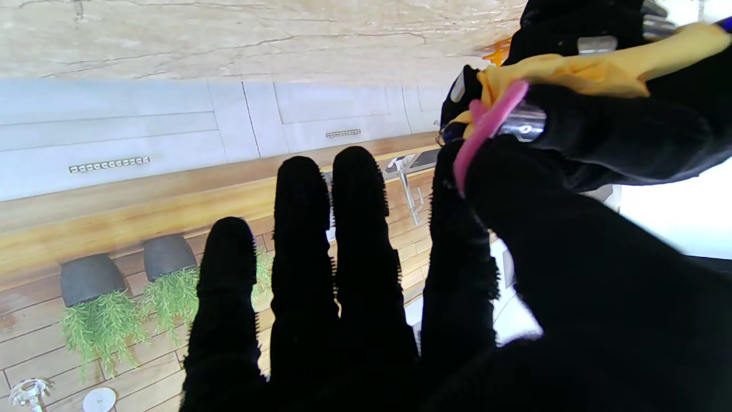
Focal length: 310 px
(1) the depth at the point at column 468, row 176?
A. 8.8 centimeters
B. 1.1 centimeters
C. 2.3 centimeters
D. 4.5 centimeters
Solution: A. 8.8 centimeters
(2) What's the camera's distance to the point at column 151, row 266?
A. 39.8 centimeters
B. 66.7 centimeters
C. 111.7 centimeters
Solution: A. 39.8 centimeters
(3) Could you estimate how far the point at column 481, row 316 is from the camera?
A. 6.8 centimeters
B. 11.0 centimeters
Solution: B. 11.0 centimeters
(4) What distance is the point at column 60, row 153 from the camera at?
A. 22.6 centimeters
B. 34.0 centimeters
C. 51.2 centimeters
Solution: B. 34.0 centimeters
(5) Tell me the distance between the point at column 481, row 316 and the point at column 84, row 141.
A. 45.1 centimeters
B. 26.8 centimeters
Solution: A. 45.1 centimeters
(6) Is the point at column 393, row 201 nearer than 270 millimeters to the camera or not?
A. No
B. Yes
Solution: A. No
